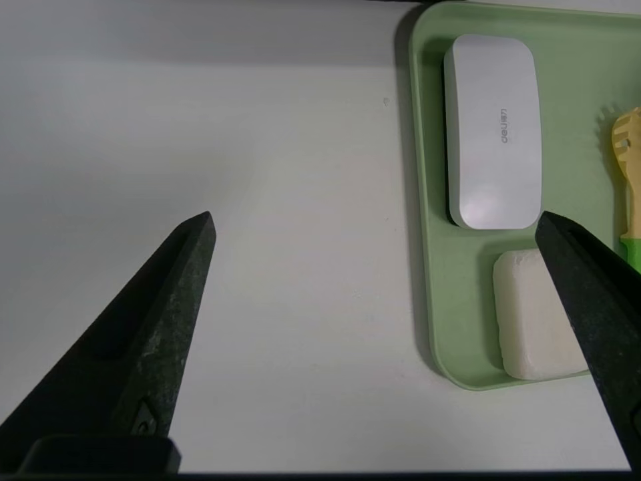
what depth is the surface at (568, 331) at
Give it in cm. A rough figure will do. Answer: around 28cm
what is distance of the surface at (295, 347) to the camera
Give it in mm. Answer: around 279mm
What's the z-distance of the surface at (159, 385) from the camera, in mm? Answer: around 84mm
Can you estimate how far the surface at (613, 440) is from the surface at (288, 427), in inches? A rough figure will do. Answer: around 10in
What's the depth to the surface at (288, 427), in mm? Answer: around 275mm
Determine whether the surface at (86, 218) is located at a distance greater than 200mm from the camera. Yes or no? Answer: yes
